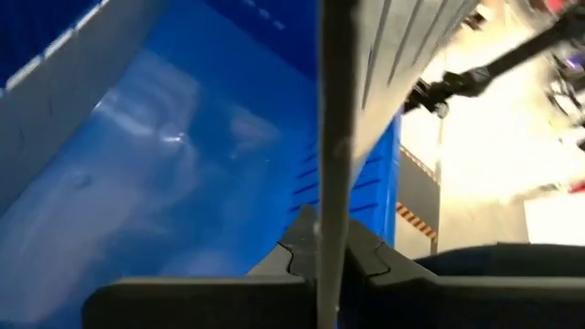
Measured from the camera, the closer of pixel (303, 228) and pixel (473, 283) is pixel (473, 283).
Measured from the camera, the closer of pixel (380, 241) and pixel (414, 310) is pixel (414, 310).
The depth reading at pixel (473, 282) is 35 mm.
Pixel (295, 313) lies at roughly 35 mm from the camera.
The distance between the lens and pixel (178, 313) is 35 mm.
